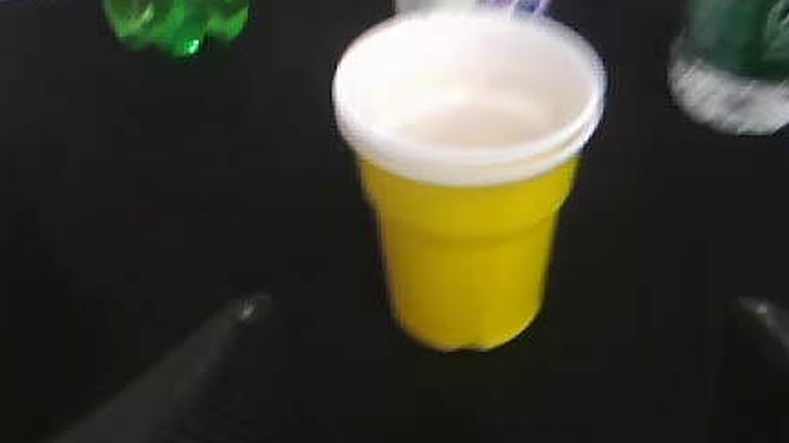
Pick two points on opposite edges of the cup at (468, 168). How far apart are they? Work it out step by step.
Real span ≈ 10.1 cm
Edges: (468, 10), (468, 349)
Span in the image = 349 - 10 = 339 px
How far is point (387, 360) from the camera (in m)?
0.261
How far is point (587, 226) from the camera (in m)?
0.310
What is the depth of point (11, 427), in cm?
23.6
